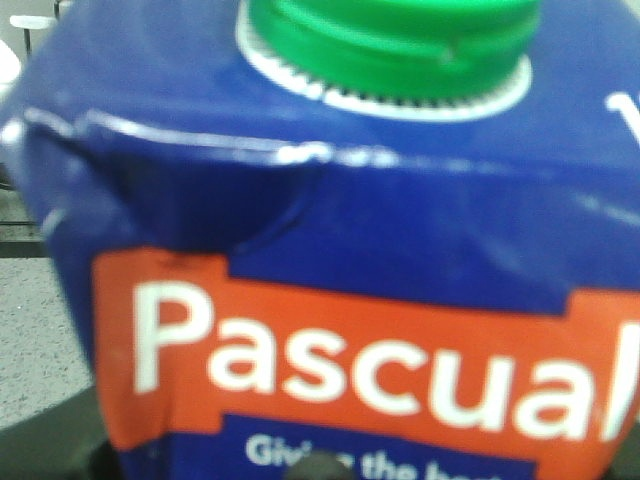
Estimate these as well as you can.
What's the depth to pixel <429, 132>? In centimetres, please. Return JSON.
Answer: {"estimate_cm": 5.3}
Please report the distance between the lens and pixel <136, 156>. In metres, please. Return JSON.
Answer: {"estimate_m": 0.049}
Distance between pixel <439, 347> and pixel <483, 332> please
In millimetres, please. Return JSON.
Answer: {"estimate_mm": 5}
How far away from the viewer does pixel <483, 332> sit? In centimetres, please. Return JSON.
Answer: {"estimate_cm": 5.3}
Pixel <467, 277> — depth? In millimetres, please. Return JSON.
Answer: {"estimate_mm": 52}
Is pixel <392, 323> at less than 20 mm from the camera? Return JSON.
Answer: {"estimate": false}
